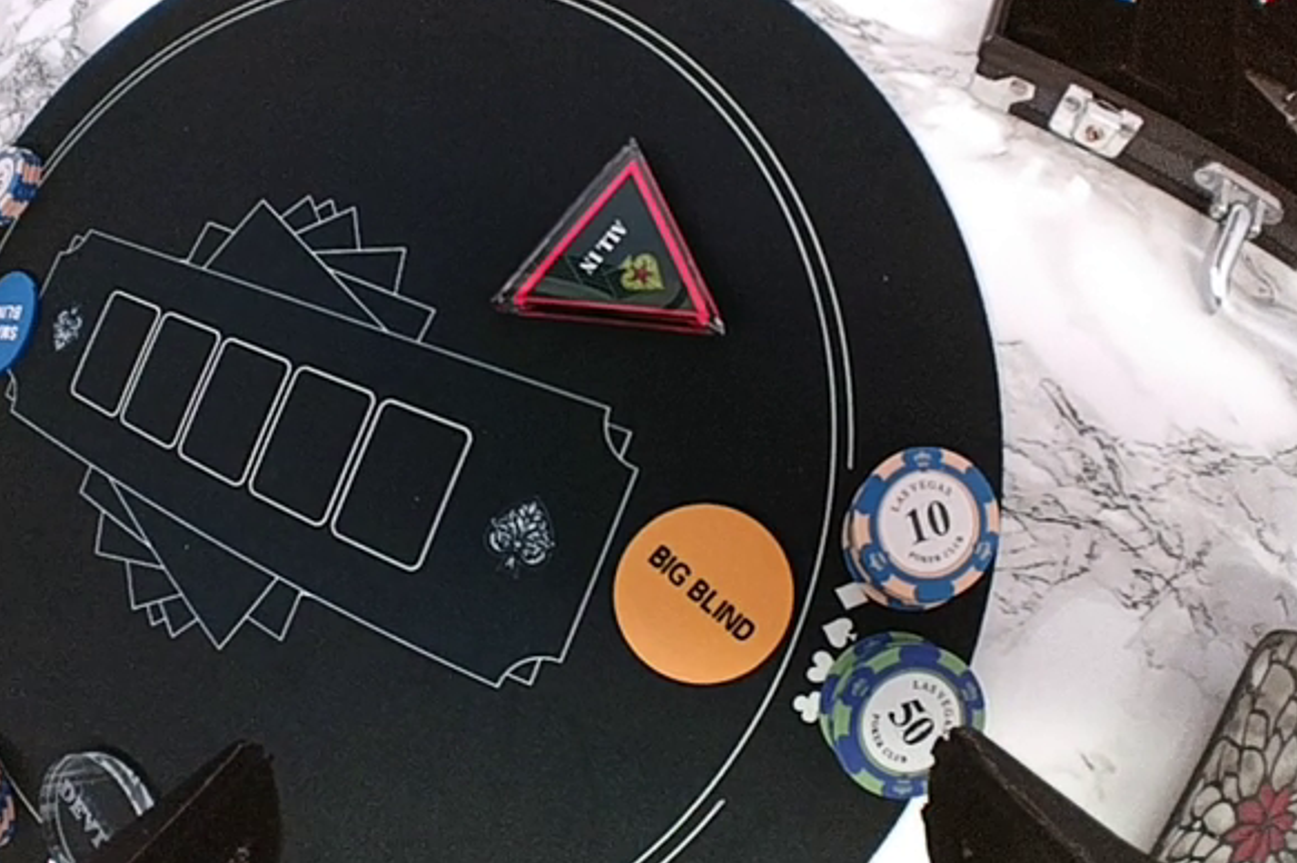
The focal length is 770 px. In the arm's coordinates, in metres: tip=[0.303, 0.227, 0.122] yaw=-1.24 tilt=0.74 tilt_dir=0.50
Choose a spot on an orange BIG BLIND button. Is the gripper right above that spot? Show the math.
Orange BIG BLIND button: pixel (701, 601)
Spot straight below the gripper: (665, 701)
Offset right in the picture: about 0.011 m
Offset up in the picture: about 0.028 m
Picture right, in the arm's axes = (cos(yaw), sin(yaw)) = (cos(-1.24), sin(-1.24)) = (0.325, -0.946)
Picture up, in the arm's axes = (-sin(yaw), cos(yaw)) = (0.946, 0.325)
Move = offset right * picture right + offset up * picture up = 0.011 * (0.325, -0.946) + 0.028 * (0.946, 0.325) = (0.030, -0.001) m
Target = tip + move = (0.303, 0.227) + (0.030, -0.001) = (0.333, 0.226) m
Length of the move = sqrt(0.030^2 + (-0.001)^2) = 0.030 m
Lined up (within 0.02 m)? 0.030 >= 0.02, so no
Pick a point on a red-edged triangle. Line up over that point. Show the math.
Red-edged triangle: pixel (612, 261)
Spot straight below the gripper: (665, 701)
Offset right in the picture: about -0.012 m
Offset up in the picture: about 0.128 m
Picture right, in the arm's axes = (cos(yaw), sin(yaw)) = (cos(-1.24), sin(-1.24)) = (0.325, -0.946)
Picture up, in the arm's axes = (-sin(yaw), cos(yaw)) = (0.946, 0.325)
Move = offset right * picture right + offset up * picture up = -0.012 * (0.325, -0.946) + 0.128 * (0.946, 0.325) = (0.117, 0.053) m
Target = tip + move = (0.303, 0.227) + (0.117, 0.053) = (0.420, 0.280) m
Length of the move = sqrt(0.117^2 + 0.053^2) = 0.128 m
Lined up before moving (within 0.02 m)? 0.128 >= 0.02, so no
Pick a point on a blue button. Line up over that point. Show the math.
Blue button: pixel (5, 316)
Spot straight below the gripper: (665, 701)
Offset right in the picture: about -0.289 m
Offset up in the picture: about 0.140 m
Picture right, in the arm's axes = (cos(yaw), sin(yaw)) = (cos(-1.24), sin(-1.24)) = (0.325, -0.946)
Picture up, in the arm's axes = (-sin(yaw), cos(yaw)) = (0.946, 0.325)
Move = offset right * picture right + offset up * picture up = -0.289 * (0.325, -0.946) + 0.140 * (0.946, 0.325) = (0.039, 0.319) m
Target = tip + move = (0.303, 0.227) + (0.039, 0.319) = (0.342, 0.546) m
Length of the move = sqrt(0.039^2 + 0.319^2) = 0.321 m
Lined up before moving (within 0.02 m)? 0.321 >= 0.02, so no
